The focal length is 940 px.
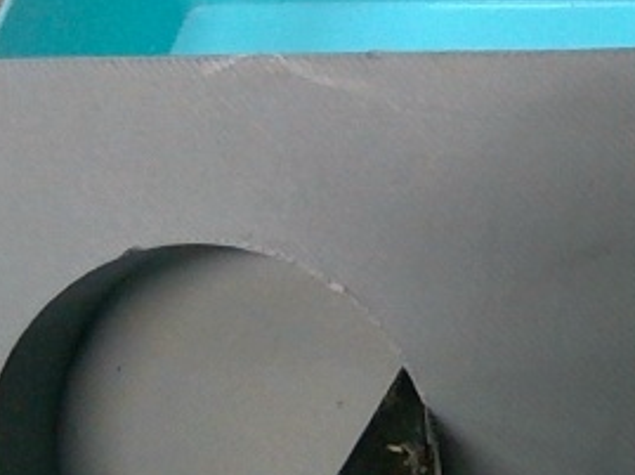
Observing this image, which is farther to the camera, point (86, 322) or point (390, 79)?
point (86, 322)

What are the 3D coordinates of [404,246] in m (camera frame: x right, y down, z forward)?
(0.008, 0.001, 0.089)

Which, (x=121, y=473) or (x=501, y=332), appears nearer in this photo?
(x=501, y=332)

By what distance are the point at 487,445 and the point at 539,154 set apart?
0.027 meters

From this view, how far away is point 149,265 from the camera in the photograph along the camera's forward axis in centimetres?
10.7

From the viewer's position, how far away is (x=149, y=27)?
48.9 centimetres

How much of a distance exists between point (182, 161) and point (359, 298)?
0.076 feet

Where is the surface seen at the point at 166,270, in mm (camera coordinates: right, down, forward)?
(-16, 4, 108)

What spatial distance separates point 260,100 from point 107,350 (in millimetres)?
36

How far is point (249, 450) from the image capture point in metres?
0.106

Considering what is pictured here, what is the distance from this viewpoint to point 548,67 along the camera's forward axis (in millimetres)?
85

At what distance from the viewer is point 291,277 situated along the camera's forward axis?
0.103 m

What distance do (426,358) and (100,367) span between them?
4.2cm

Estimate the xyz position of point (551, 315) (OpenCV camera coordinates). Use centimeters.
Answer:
(2.1, 0.7, 8.4)

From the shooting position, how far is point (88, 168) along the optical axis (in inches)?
3.96

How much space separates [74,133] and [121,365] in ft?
0.089

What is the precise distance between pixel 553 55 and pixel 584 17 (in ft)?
1.180

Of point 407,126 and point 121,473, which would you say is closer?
point 407,126

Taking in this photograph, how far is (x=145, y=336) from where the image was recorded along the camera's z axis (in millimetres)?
109

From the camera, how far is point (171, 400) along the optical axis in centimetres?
10.9

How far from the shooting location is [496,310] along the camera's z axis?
0.282ft
